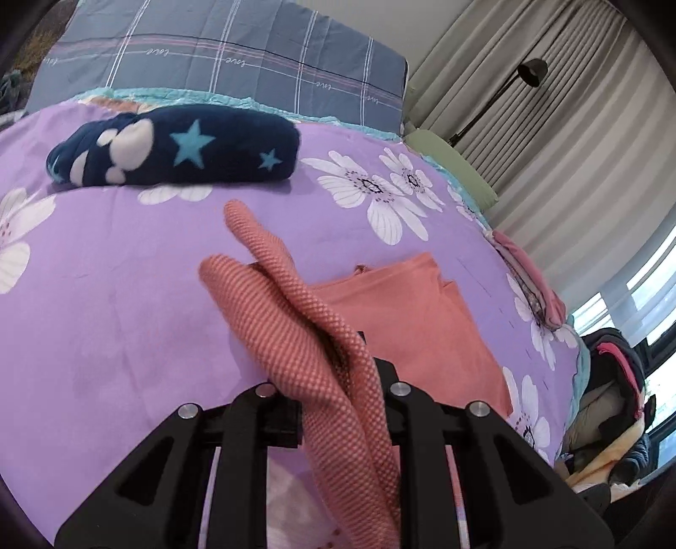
how much further back is pixel 409,205 compared to pixel 212,338
Measure in cm. A rough figure will do. Return JSON.
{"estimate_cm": 29}
Quick one: depth of pixel 519,391, in cm? A rough figure will do. Return JSON.
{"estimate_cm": 31}
Which is the more distant of pixel 340,464 and pixel 304,338? Return JSON.
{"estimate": "pixel 304,338"}
What is the depth value of pixel 445,239, in cm? A rough figure will do. Return JSON.
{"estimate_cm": 44}
camera to pixel 316,262 distance pls
Measure in cm. A rough figure will do. Return JSON.
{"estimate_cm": 26}
